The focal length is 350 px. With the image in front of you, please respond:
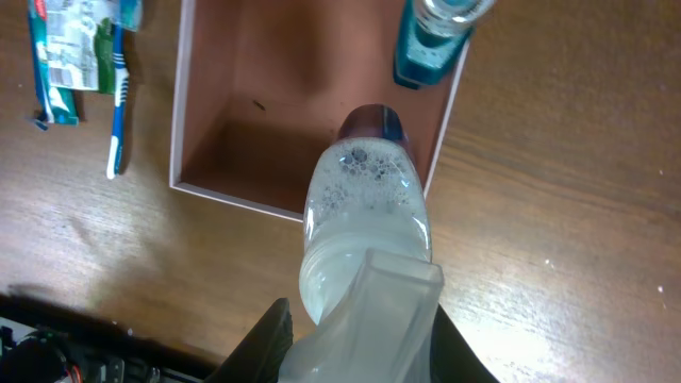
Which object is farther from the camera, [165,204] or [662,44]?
[165,204]

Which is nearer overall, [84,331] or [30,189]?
[30,189]

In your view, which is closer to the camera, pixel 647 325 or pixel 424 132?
pixel 424 132

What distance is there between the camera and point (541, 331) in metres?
0.354

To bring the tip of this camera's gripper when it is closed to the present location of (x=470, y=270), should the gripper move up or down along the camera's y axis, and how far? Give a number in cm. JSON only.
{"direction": "down", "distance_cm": 4.6}

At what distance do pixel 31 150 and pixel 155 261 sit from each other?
185 mm

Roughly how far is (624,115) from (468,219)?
6.17 inches

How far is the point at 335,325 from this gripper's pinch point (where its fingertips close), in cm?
1.8

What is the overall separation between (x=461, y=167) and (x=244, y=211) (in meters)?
0.224

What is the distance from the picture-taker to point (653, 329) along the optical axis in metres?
0.337

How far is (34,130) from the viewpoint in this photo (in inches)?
14.89

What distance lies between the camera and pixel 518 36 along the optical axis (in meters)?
0.291

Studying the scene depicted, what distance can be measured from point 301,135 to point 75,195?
27.7 cm

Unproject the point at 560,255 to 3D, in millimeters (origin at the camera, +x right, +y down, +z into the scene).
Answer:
(216, 63, 332)

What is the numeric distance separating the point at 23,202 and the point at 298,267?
0.337 m

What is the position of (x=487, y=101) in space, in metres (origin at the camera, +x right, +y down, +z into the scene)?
(0.134, -0.079, 0.307)

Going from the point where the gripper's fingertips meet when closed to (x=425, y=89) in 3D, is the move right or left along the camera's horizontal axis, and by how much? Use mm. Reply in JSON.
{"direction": "right", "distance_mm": 79}

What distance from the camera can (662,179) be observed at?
11.91 inches

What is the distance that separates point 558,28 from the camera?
0.285 m

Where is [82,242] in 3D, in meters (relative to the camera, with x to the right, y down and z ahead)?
(-0.303, 0.061, 0.407)

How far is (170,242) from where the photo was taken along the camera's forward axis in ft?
1.276

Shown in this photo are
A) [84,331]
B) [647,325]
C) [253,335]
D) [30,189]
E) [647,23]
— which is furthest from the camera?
[84,331]

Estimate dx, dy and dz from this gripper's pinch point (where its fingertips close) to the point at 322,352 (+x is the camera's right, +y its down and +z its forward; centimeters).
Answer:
(-0.3, 0.1, -1.9)

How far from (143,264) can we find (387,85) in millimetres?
340

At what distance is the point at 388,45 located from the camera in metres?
0.306

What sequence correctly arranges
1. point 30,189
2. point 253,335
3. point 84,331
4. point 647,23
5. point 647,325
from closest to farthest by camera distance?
point 253,335 < point 647,23 < point 647,325 < point 30,189 < point 84,331

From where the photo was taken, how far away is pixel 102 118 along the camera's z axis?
0.363m
